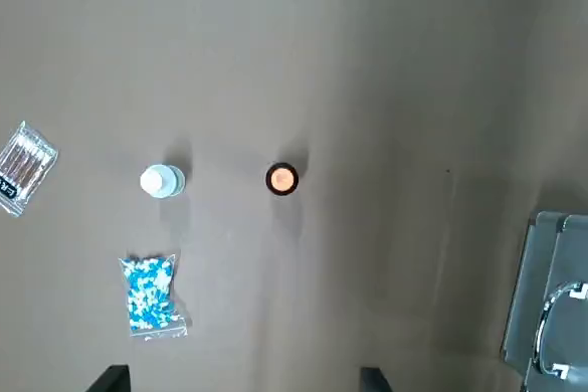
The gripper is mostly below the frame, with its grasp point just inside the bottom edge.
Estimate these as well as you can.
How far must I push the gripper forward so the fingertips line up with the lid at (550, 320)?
0.286 meters in the pointing direction.
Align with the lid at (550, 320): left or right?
Right for the lid at (550, 320).
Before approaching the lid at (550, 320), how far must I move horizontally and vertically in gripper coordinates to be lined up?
Move 0.327 meters right and 0.070 meters down.
